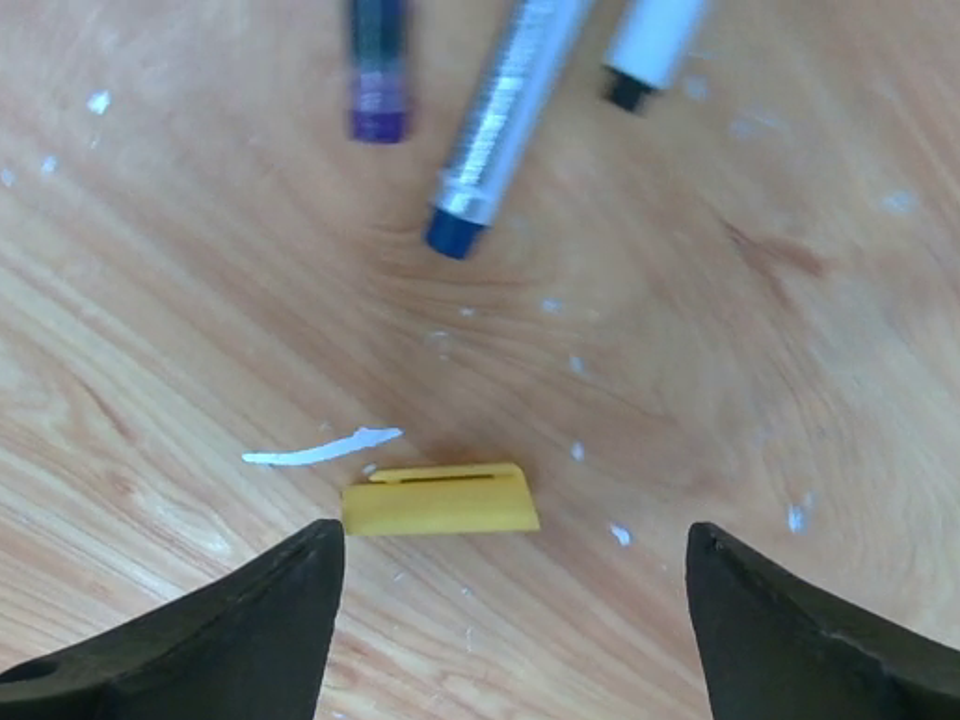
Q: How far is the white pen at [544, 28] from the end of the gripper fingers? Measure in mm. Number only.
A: 92
